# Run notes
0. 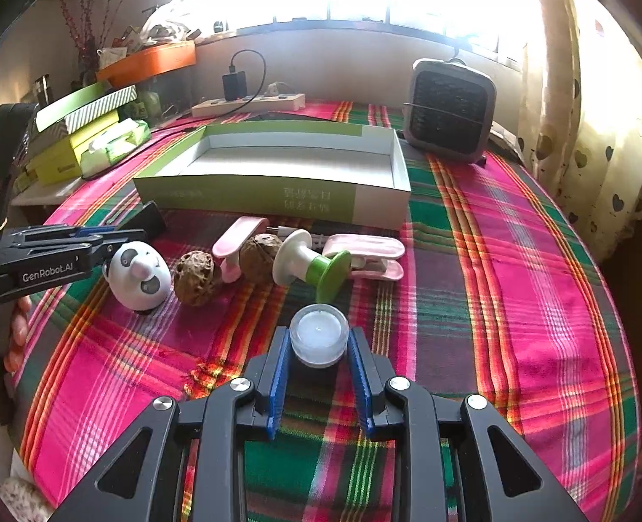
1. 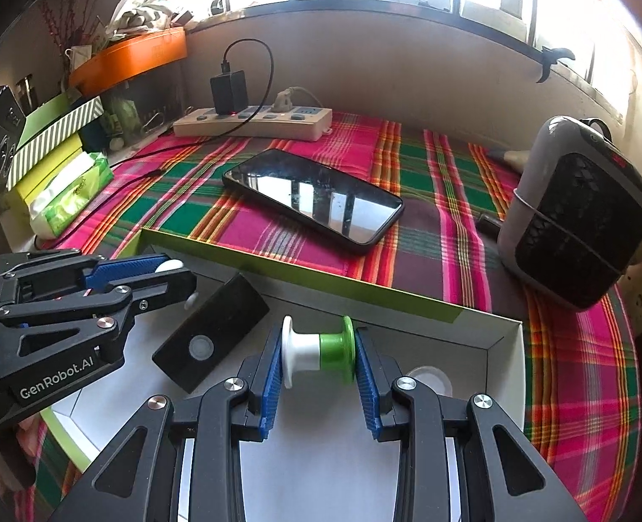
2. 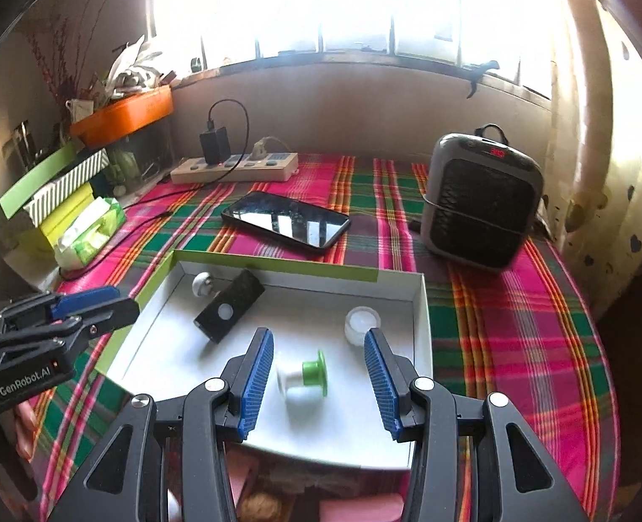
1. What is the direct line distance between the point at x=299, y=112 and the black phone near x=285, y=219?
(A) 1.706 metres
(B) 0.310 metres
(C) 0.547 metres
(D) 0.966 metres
(B) 0.310 metres
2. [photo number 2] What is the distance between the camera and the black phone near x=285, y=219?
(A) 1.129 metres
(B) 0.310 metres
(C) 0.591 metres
(B) 0.310 metres
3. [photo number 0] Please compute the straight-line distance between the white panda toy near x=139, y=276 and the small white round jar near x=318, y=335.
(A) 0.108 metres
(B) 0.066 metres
(A) 0.108 metres
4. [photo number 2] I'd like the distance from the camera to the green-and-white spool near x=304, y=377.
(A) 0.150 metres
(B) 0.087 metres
(A) 0.150 metres
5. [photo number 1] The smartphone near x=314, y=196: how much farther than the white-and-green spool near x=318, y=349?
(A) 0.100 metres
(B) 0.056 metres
(A) 0.100 metres
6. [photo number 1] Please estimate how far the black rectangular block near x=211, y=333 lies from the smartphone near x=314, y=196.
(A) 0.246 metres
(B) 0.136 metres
(B) 0.136 metres
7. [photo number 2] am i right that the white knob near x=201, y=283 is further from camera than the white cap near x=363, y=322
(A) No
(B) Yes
(B) Yes
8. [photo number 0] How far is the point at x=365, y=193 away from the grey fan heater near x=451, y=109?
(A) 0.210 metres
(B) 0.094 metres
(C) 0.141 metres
(A) 0.210 metres
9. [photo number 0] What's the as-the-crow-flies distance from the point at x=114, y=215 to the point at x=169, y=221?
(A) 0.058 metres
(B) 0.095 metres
(B) 0.095 metres
